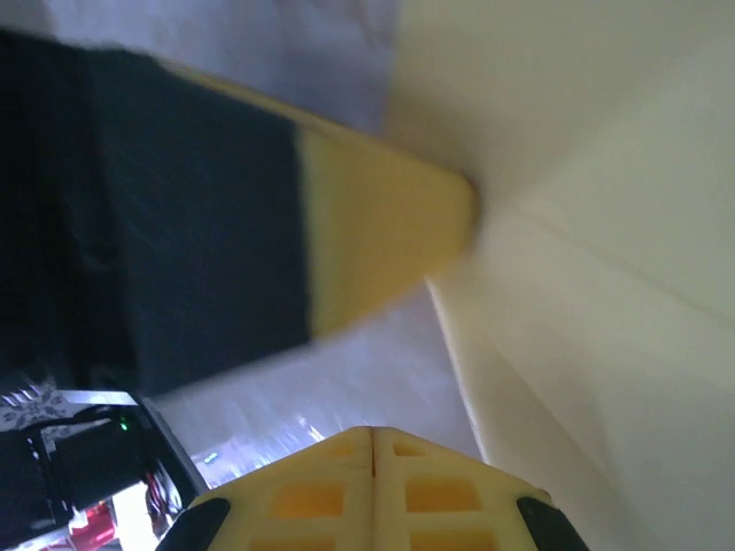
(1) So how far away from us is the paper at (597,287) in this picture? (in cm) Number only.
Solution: 7.8
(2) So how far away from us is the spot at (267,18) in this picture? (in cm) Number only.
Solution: 13.0
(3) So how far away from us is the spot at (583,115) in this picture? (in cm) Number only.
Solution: 7.3
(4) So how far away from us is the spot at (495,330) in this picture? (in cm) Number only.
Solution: 9.6
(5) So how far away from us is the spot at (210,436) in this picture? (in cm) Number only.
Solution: 26.8
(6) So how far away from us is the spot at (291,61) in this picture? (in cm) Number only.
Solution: 12.6
